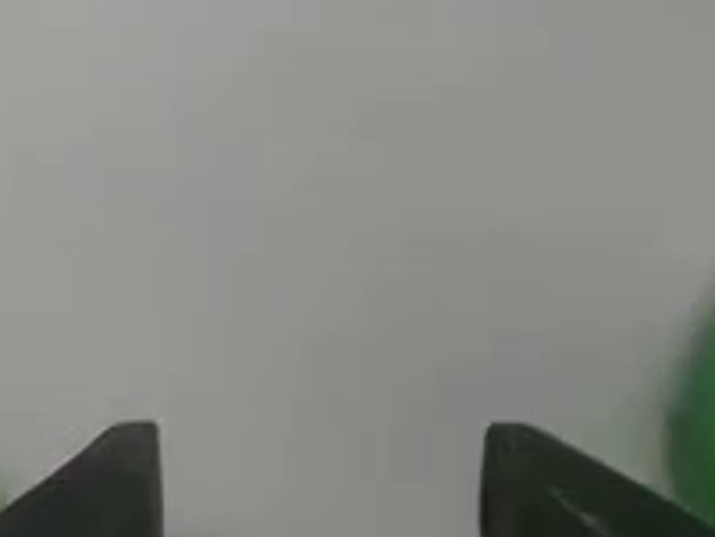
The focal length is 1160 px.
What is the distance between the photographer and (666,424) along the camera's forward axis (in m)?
0.260

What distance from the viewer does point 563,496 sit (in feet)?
0.297

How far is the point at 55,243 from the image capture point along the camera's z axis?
0.245 m

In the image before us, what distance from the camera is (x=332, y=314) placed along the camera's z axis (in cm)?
25.3

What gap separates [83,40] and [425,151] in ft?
0.284

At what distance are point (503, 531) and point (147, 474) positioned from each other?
0.031 m

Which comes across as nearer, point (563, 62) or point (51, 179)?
point (51, 179)

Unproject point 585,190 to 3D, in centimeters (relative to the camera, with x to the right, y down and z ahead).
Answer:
(5.4, -1.9, 28.7)

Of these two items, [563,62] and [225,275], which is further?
[563,62]

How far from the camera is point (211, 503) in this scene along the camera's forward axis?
0.226 meters

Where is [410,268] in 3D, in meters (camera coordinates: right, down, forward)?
(0.011, 0.000, 0.264)

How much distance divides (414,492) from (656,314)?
2.97 inches

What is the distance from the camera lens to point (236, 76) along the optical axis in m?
0.279

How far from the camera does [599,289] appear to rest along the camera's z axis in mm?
273

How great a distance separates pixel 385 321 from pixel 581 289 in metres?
0.048

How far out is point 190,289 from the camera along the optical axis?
24.7cm

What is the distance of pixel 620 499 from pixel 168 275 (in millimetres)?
170

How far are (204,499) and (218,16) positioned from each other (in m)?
0.125

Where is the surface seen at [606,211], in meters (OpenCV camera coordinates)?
(0.058, -0.013, 0.285)

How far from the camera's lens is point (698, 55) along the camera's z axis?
318 millimetres
